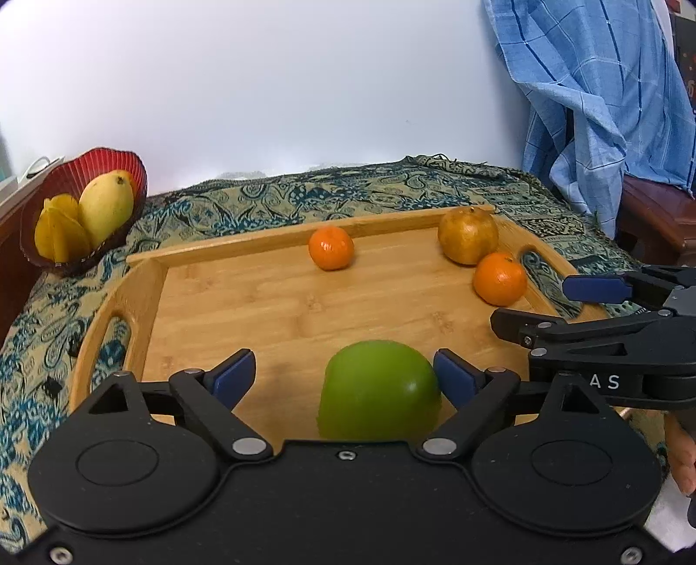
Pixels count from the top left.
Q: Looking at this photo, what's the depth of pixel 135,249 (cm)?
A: ~30.8 cm
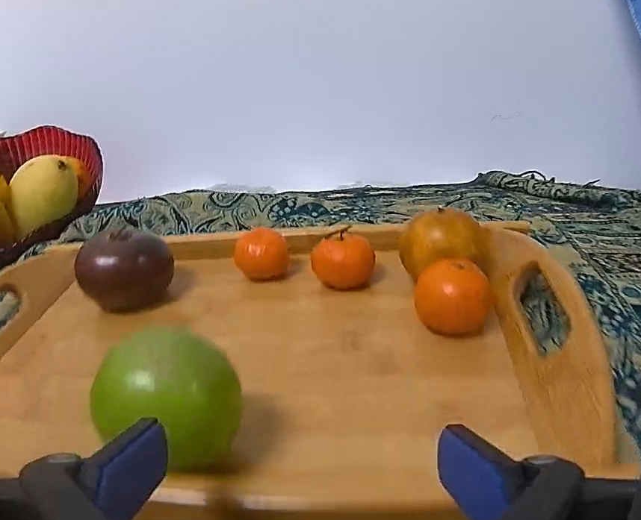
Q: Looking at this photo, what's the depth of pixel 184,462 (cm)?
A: ~18.7 cm
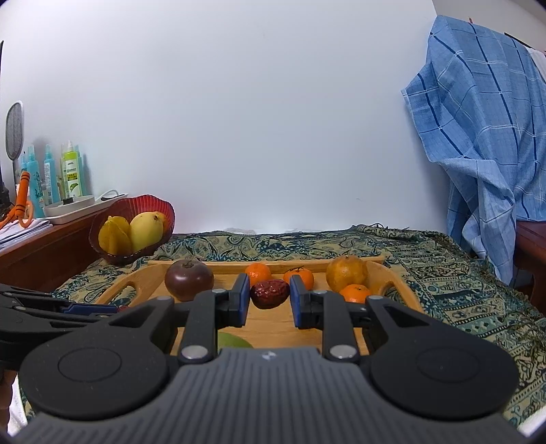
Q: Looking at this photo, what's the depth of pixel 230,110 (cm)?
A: ~64.7 cm
